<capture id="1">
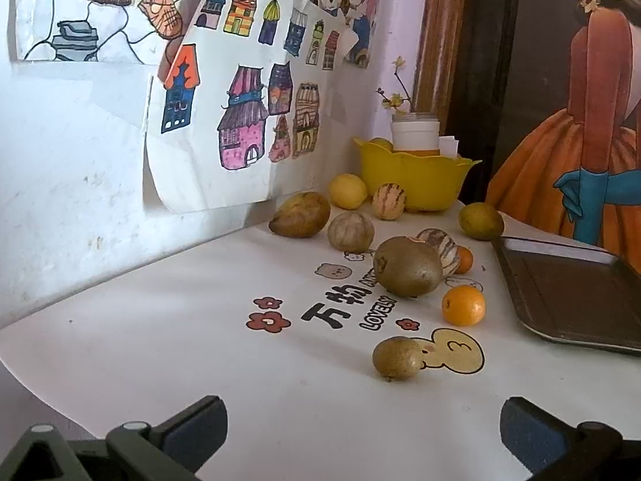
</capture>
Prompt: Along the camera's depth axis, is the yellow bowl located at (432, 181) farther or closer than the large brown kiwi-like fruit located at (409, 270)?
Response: Farther.

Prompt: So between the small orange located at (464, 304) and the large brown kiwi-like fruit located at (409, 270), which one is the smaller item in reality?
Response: The small orange.

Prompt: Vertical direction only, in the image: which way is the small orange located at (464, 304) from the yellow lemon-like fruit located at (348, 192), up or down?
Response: Down.

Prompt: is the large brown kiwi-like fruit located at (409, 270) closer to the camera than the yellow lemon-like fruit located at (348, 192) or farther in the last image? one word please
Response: Closer.

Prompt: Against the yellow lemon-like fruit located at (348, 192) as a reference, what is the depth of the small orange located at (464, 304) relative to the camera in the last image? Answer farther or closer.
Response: Closer.

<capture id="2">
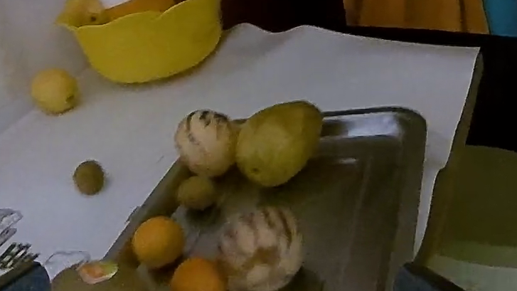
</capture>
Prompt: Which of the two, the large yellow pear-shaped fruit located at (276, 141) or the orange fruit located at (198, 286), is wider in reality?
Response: The large yellow pear-shaped fruit.

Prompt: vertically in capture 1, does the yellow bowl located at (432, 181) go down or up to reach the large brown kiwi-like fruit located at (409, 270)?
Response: Down.

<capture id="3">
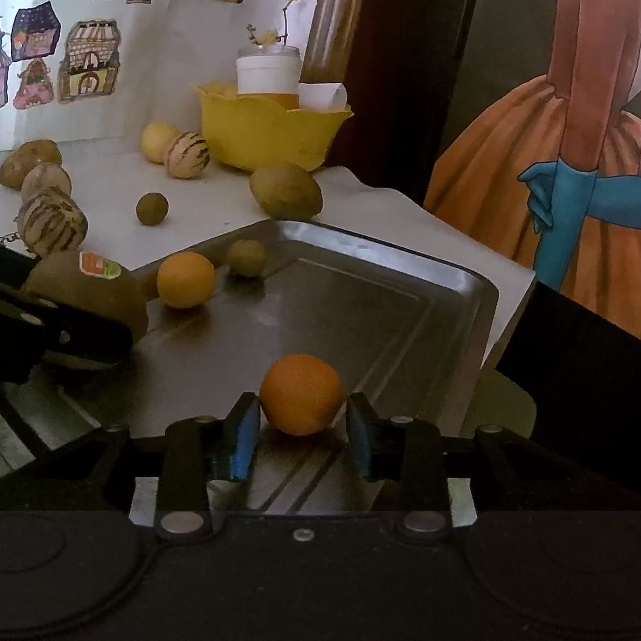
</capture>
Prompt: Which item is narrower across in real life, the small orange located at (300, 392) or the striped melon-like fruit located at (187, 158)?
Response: The small orange.

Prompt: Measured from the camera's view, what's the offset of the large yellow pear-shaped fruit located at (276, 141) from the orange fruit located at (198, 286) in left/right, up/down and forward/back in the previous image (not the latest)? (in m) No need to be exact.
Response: Right: 0.05 metres; up: 0.09 metres; forward: 0.07 metres.

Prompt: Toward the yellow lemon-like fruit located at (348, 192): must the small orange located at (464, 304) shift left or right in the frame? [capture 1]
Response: Left.

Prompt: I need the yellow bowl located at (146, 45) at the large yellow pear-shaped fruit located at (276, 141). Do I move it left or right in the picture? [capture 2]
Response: Right.

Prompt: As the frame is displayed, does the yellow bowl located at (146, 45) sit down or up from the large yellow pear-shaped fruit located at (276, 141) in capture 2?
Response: Up.

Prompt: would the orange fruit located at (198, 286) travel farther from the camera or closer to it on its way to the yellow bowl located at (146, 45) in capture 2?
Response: Farther.

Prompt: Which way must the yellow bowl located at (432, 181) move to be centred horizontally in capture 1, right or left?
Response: Left.

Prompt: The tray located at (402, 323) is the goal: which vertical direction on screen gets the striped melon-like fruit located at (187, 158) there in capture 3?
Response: Down.

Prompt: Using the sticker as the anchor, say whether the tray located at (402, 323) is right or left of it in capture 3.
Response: Right.

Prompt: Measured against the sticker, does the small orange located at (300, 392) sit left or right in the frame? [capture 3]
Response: Right.

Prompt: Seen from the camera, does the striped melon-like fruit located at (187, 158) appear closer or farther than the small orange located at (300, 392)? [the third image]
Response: Farther.

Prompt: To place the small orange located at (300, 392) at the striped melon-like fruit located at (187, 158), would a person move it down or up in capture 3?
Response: Up.

